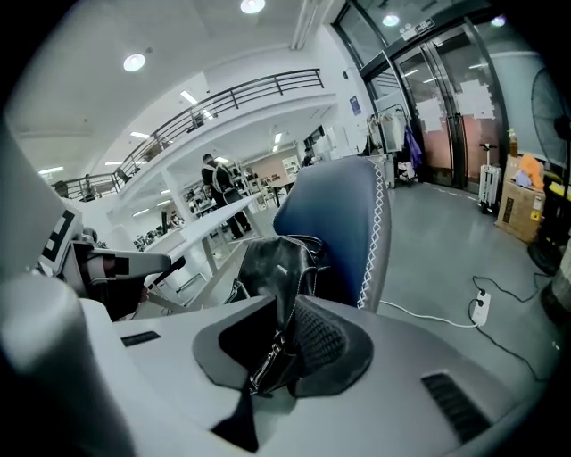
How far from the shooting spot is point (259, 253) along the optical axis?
0.310 meters

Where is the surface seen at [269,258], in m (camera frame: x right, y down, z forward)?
(-0.038, 0.067, 0.293)

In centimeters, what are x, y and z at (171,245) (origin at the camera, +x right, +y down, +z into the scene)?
(-38.5, 5.9, 36.8)

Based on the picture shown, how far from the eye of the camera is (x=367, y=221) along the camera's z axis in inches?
6.64

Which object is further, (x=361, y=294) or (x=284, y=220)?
(x=284, y=220)

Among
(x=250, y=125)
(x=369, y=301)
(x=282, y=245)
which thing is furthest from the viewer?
(x=250, y=125)

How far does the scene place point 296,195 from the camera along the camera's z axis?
1.254 feet

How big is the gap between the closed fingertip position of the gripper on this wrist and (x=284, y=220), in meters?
0.360

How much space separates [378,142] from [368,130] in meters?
0.346

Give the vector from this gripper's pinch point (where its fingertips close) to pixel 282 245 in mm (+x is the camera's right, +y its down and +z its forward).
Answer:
(-3, -16, 177)

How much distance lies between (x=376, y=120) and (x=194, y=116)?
182.24 inches

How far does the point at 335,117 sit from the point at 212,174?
3.866 meters

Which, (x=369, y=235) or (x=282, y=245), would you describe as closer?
(x=369, y=235)

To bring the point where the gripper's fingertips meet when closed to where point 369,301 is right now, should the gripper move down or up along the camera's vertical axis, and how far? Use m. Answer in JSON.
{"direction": "down", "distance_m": 0.029}

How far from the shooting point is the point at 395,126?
1702 millimetres

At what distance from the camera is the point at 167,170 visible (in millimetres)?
2943

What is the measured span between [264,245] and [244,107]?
12.817 ft

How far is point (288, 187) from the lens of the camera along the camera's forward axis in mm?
1091

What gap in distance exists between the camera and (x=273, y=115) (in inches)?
111.37

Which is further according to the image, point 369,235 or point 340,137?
point 340,137

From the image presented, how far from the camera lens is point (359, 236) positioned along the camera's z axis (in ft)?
0.595

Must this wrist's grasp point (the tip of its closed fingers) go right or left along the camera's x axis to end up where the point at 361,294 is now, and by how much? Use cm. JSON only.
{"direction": "right", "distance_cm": 9.5}

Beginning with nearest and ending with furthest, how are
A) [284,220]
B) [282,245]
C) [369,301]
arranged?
[369,301] → [282,245] → [284,220]

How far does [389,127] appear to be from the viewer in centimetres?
191.8

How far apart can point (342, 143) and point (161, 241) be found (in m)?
4.331

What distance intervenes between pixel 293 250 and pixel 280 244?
42 mm

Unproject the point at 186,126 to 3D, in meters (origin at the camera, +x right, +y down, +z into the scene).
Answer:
(-2.920, -2.981, 2.815)
